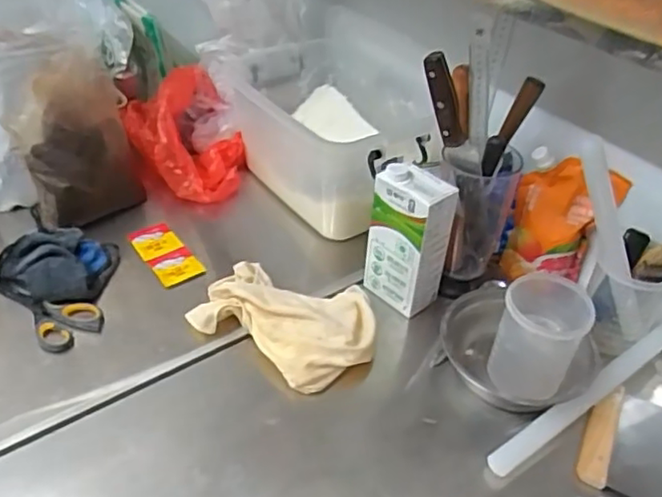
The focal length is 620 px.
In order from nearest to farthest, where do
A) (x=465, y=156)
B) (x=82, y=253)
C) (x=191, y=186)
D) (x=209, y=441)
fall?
(x=209, y=441) < (x=465, y=156) < (x=82, y=253) < (x=191, y=186)

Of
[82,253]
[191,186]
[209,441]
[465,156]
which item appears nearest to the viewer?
[209,441]

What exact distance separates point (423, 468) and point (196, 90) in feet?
2.660

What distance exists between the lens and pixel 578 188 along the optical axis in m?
0.825

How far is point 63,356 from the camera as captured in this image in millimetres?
808

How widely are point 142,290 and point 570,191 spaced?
0.622 m

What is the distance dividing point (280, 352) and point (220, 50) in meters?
0.604

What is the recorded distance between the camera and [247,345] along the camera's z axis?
0.837m

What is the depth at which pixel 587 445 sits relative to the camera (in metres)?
0.707

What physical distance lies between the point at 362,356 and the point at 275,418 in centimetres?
13.2

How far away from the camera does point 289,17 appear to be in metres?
1.148

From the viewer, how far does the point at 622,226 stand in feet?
2.760

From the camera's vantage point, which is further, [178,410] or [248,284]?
[248,284]

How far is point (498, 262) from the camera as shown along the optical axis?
953 mm

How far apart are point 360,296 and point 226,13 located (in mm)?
566

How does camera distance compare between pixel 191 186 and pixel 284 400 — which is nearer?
pixel 284 400

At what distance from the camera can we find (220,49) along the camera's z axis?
3.703 ft

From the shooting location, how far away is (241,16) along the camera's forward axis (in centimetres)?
108.9

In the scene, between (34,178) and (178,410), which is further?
(34,178)

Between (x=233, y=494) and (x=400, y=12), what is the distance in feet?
2.390

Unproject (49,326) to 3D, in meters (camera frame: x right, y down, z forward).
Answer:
(-0.379, 0.105, 0.838)

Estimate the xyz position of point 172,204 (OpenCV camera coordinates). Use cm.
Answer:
(-27.7, -7.6, 108.9)

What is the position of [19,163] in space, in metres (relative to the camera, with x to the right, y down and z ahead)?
(-0.479, -0.131, 0.959)
